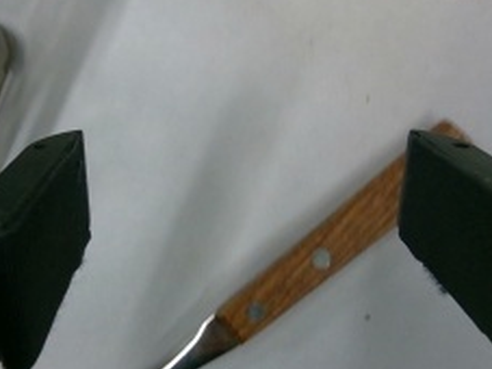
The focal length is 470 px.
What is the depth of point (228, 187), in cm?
16.4
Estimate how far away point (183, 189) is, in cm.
16.5
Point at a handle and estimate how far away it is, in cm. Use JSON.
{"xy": [363, 218], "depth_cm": 14.8}
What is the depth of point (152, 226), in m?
0.165
